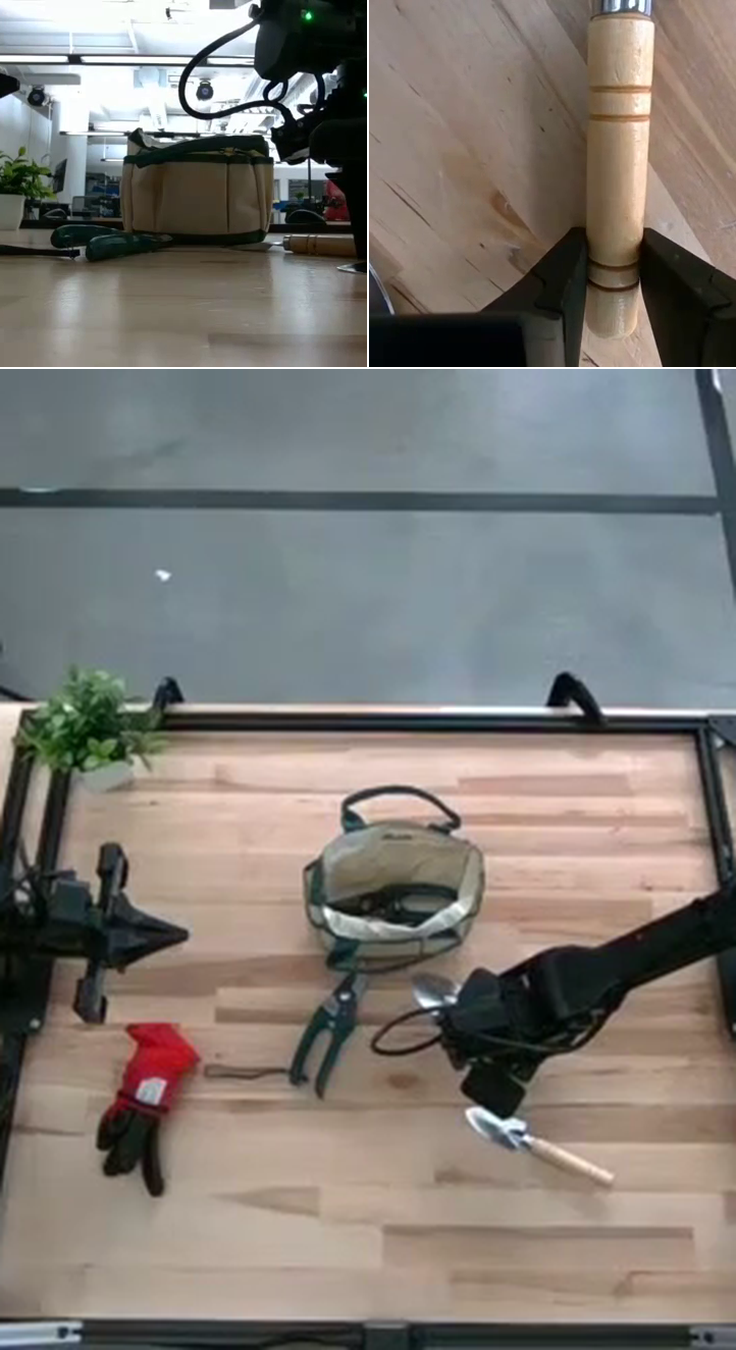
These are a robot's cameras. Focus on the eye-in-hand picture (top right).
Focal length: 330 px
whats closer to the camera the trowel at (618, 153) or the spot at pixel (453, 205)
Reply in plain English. In the depth comparison of the trowel at (618, 153) and the spot at pixel (453, 205), the closer one is the trowel at (618, 153).
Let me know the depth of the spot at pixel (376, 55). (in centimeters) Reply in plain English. The camera is separated from the spot at pixel (376, 55) by 9.9 centimeters.
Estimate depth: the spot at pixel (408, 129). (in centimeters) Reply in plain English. Seen from the camera, the spot at pixel (408, 129) lies at a depth of 10.5 centimeters.
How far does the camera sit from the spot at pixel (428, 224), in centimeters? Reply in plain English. Relative to the camera, the spot at pixel (428, 224) sits at a depth of 11.5 centimeters.
